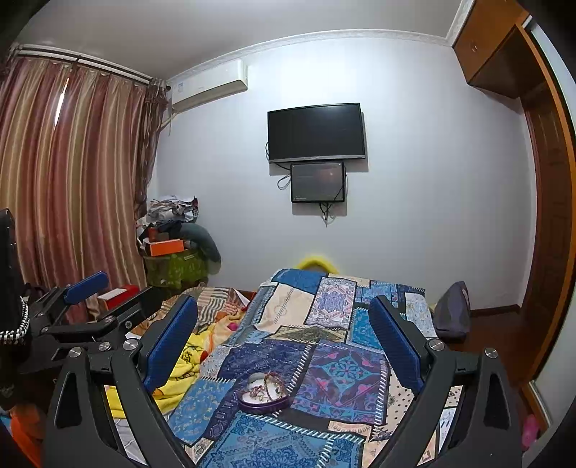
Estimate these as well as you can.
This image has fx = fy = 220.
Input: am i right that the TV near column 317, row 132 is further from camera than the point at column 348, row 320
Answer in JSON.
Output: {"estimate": true}
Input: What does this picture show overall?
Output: A gripper with black and blue fingers reaches into a high-ceilinged room with a patchwork cover spread out below wall-mounted screens.
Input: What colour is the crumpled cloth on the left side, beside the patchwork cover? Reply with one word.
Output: Yellow
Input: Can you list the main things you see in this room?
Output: Screens, curtains, air conditioner, patchwork cover, backpack, wooden door frame
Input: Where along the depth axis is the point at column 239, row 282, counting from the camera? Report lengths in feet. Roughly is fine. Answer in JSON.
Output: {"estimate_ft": 6}
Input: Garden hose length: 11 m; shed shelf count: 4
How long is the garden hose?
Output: The garden hose is 11 m long.
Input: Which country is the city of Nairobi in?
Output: Nairobi is in Kenya.
